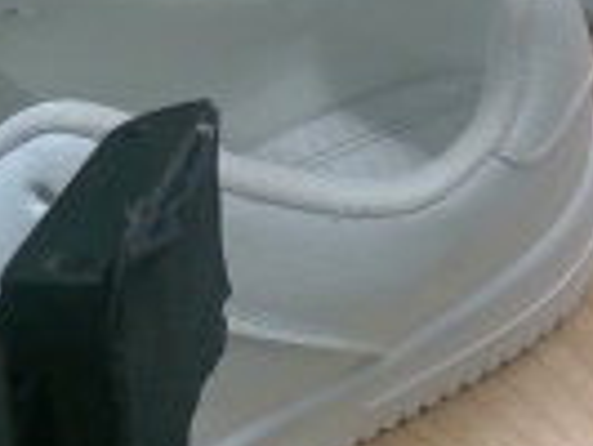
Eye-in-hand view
[request] Distance from camera: which is greater, point (416,394) or point (381,260)?
[reply] It's point (416,394).
[request] For my depth test, please say which of point (323,292) and point (211,287) is the farther object.
[reply] That's point (323,292).
[request] Depth-wise, point (568,185) or point (238,305): which comes first?
[reply] Closer: point (238,305)
[request] What's the distance between point (568,185) and point (416,394), in meters?
[reply] Around 0.056 metres, point to point.
[request] Range to point (416,283), in meters?
[reply] 0.179 metres or so.
[request] Any idea how far point (323,292) is from point (211,287), in meters?
[reply] Best guess: 0.078 metres.
[request] Estimate the distance that separates point (416,283) and point (238,305). I need it in meters.
[reply] About 0.034 metres apart.
